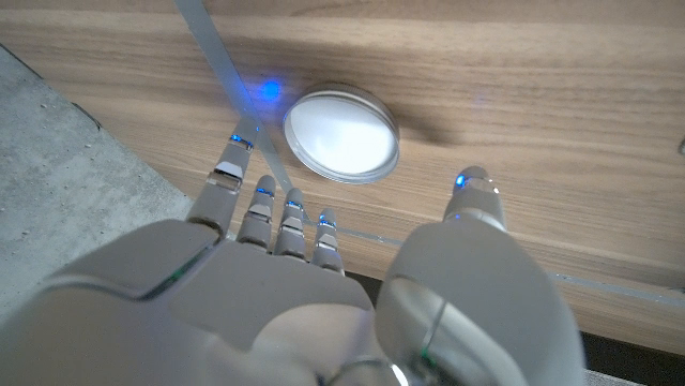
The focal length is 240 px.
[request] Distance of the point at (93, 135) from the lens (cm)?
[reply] 27.1
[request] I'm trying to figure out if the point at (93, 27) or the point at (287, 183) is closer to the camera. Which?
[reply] point at (93, 27)
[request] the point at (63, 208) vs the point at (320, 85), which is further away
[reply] point at (63, 208)
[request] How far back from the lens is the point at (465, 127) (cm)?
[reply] 14.7
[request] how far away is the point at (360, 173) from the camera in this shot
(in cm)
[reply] 19.6
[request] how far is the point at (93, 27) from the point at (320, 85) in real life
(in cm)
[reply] 16.0
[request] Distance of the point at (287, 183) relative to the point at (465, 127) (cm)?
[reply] 18.4
